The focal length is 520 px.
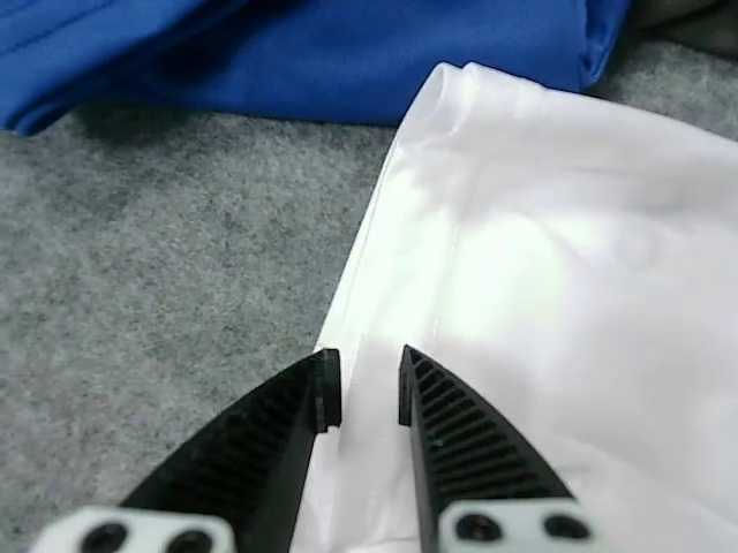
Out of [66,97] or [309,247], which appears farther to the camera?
[309,247]

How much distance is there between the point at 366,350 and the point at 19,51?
11.0cm

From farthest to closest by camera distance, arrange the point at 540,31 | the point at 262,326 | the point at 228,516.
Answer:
the point at 262,326
the point at 540,31
the point at 228,516

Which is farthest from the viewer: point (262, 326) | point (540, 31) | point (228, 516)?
point (262, 326)

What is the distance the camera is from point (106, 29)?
121 mm

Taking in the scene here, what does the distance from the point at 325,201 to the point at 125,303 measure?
0.06 m

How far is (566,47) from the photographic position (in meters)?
0.12

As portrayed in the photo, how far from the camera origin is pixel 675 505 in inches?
5.44

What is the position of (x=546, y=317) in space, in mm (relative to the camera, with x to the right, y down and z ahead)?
(51, 12, 141)

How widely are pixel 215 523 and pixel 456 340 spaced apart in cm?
8.4

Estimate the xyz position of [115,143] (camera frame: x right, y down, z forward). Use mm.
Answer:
(-70, -37, 154)

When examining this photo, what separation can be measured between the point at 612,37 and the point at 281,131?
3.50 inches

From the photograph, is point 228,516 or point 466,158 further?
point 466,158

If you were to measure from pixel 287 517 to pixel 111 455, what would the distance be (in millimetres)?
73

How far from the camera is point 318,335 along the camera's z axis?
147 mm

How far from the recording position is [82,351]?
0.15m

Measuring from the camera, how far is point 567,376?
14.1cm

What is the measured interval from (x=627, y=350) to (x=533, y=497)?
0.08 m

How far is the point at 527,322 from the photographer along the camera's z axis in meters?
0.14

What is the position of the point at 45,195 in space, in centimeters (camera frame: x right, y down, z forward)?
(-9.0, -2.2, 15.3)

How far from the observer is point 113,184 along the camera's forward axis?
153 mm

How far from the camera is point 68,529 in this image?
0.233 feet
